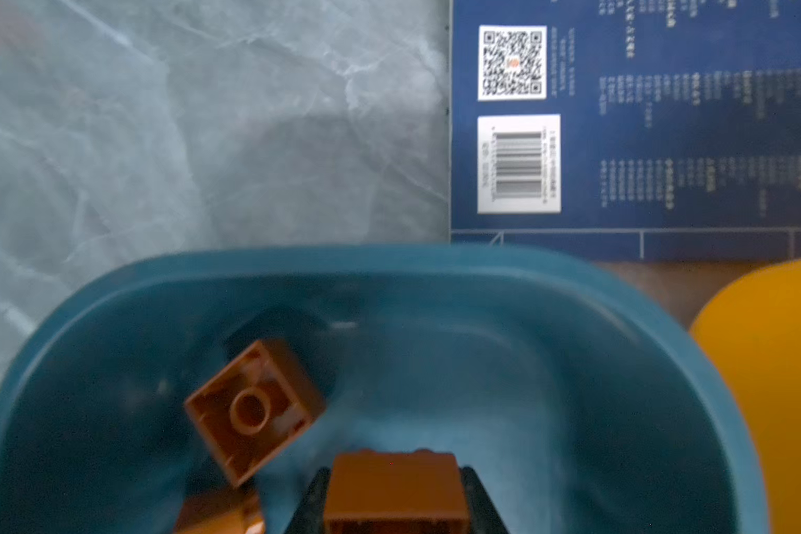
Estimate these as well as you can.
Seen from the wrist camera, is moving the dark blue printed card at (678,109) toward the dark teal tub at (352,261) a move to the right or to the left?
left

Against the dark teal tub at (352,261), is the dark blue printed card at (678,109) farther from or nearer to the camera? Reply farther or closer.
farther

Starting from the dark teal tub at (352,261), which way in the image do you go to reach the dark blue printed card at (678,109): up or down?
up

